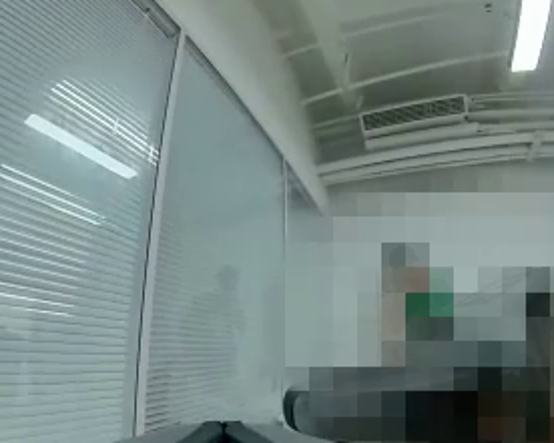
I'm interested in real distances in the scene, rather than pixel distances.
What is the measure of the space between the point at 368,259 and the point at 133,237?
238.4 centimetres

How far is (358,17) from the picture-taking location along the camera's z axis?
2162mm

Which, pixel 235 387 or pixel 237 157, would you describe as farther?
pixel 237 157

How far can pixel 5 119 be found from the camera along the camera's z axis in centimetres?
48.1

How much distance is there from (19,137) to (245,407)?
1.257 meters

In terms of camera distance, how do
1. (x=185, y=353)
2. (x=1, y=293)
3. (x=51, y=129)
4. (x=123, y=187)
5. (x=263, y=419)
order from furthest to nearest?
(x=263, y=419) > (x=185, y=353) > (x=123, y=187) > (x=51, y=129) > (x=1, y=293)

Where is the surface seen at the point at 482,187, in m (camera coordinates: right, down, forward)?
(1.897, -0.361, 2.656)

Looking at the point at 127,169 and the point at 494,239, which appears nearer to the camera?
the point at 127,169

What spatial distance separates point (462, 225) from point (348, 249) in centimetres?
105.2

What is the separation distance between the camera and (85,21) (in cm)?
71.5

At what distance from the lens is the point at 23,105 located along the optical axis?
523 millimetres

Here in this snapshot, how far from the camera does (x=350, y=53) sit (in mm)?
2447

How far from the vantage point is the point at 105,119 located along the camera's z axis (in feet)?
2.440

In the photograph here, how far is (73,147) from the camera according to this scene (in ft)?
2.085

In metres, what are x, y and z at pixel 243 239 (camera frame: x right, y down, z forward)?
(-0.148, 0.080, 1.364)

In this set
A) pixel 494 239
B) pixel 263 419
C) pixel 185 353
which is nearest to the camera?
pixel 185 353

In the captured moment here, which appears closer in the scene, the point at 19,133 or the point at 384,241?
the point at 19,133

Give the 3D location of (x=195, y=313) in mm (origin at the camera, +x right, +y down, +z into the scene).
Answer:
(-268, 307, 950)

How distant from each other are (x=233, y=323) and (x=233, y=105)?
106.1 centimetres

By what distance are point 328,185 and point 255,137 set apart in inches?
61.52

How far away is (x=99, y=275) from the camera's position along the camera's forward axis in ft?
2.106

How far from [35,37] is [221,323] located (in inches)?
42.33

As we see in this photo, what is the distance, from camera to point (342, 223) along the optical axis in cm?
302.9
